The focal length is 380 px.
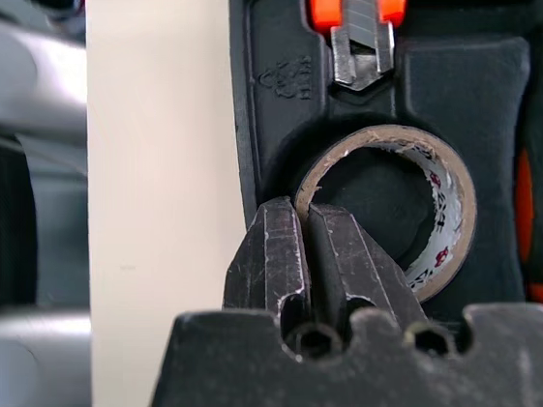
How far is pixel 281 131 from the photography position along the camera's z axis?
103 mm

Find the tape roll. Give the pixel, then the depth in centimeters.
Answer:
(394, 209), 10.9 centimeters

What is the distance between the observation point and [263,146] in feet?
0.340

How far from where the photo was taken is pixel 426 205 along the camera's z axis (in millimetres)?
107

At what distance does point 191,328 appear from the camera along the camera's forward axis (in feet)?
0.162

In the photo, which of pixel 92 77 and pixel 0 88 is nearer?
pixel 92 77

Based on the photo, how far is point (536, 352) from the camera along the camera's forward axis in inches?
1.85

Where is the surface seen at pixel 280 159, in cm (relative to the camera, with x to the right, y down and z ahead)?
(0.2, -1.2, 10.3)

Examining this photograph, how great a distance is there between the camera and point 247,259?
71mm

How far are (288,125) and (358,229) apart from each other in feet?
0.115

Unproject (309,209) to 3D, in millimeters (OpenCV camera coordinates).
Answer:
(10, 1, 102)

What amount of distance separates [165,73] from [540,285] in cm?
14.1

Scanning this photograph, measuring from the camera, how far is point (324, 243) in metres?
0.079

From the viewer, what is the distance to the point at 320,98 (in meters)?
0.109

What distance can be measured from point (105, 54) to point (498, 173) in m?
0.142

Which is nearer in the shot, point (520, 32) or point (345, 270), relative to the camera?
point (345, 270)

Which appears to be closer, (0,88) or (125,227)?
(125,227)

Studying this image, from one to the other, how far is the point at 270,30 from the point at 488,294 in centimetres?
10.0
